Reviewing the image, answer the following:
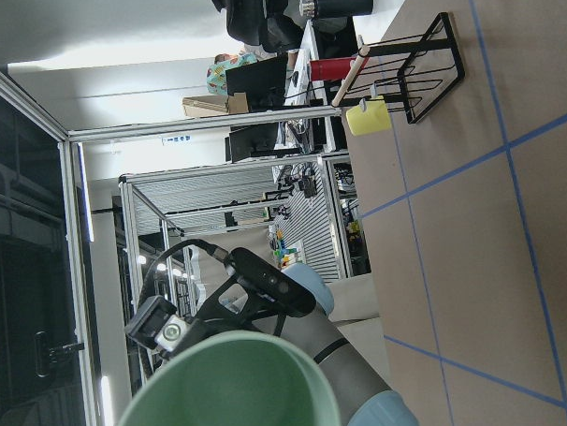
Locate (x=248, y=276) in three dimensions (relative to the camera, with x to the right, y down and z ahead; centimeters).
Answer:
(-3.1, 5.6, 37.8)

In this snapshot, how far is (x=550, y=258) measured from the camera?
617 mm

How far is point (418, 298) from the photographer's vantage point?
1096mm

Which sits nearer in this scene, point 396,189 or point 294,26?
point 396,189

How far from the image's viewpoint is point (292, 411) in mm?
230

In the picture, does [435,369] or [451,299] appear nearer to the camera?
[451,299]

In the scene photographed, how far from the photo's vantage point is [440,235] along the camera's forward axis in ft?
3.071

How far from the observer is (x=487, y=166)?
2.411 feet

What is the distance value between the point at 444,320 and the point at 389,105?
53.4cm

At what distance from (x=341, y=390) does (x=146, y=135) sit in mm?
1255

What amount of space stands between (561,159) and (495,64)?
0.647ft

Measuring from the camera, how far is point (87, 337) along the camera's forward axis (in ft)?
4.376

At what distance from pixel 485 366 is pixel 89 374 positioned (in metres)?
1.145

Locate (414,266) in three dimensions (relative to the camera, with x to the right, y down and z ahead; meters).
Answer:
(0.332, 0.135, 1.087)

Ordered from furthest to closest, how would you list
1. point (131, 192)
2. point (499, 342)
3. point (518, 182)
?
point (131, 192)
point (499, 342)
point (518, 182)

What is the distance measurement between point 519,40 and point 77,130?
1308 mm

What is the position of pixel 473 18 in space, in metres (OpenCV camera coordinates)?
(0.317, -0.324, 0.711)

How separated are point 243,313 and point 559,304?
0.492m

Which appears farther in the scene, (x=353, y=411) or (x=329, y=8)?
(x=329, y=8)

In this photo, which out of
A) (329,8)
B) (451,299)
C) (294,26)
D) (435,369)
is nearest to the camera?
(451,299)

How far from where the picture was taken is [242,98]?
2267 mm

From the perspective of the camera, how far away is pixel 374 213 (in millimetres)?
1327

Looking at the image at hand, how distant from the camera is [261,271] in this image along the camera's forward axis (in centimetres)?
38.2
